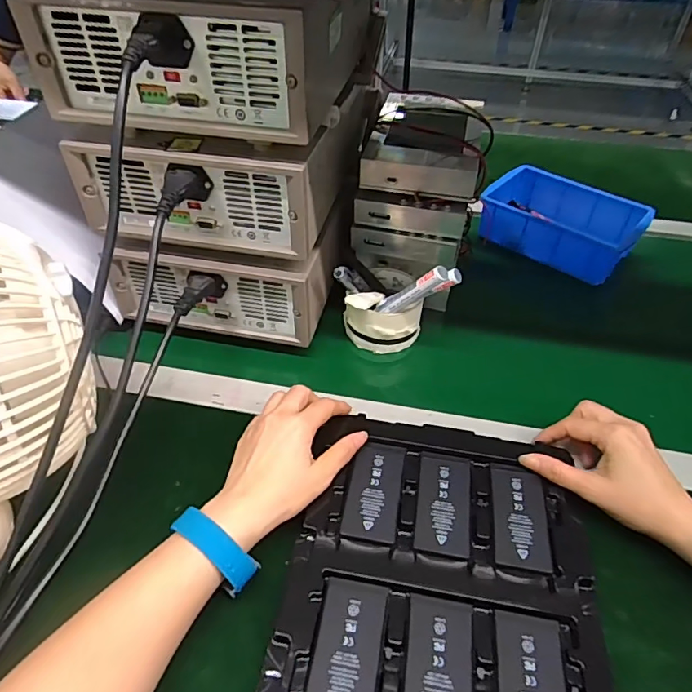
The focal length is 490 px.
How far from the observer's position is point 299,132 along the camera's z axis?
36.2 centimetres

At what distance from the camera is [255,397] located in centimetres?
48.7

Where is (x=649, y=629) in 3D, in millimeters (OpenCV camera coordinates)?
(214, 200, 344)

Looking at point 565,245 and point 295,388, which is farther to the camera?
point 565,245

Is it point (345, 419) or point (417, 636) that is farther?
point (345, 419)

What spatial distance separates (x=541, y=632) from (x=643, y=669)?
2.79 inches

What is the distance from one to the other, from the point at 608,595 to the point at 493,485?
0.108 metres

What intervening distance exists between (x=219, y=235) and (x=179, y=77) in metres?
0.130

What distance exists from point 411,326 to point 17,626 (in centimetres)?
40.1

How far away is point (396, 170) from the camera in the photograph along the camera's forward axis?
0.498 metres

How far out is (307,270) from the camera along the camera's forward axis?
452 millimetres

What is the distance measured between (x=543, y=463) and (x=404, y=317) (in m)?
0.192

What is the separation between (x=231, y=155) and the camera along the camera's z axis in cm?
40.9

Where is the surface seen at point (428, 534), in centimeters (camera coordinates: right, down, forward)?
(6.4, 14.6, 37.9)

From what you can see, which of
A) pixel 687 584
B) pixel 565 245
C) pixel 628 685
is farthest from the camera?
pixel 565 245

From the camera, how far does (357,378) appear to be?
0.568 m

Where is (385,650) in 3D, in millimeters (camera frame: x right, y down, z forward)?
(26, 202, 324)

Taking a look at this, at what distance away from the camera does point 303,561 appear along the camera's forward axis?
36.4 cm

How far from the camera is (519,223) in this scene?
2.089ft

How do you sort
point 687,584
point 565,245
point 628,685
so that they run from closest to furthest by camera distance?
1. point 628,685
2. point 687,584
3. point 565,245

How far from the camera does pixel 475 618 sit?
0.338 m

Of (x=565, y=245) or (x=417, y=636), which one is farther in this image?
(x=565, y=245)

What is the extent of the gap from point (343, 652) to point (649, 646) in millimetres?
212
